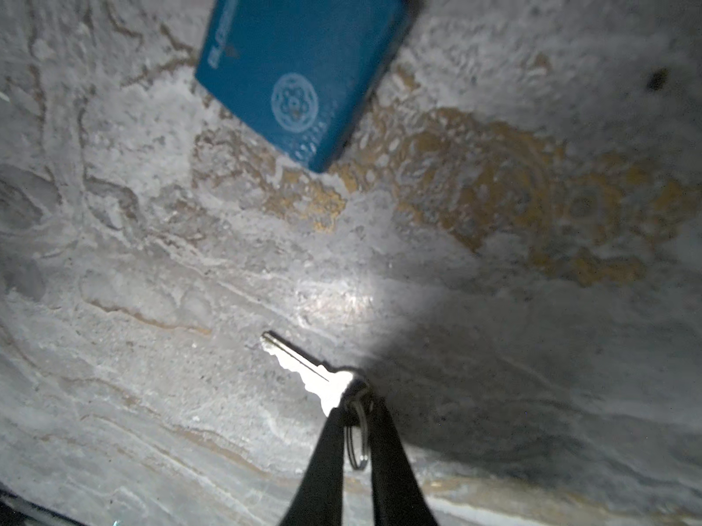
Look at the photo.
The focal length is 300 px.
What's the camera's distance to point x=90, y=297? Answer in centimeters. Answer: Approximately 13.0 centimeters.
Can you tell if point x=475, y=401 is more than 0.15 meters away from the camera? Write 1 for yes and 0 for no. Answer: 0
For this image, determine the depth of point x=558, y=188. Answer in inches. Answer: Approximately 2.4 inches.
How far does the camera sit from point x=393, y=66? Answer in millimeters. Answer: Approximately 64 millimeters.
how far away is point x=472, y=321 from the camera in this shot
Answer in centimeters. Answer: Approximately 7.7 centimeters.
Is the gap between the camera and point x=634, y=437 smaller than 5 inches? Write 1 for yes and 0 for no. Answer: 1
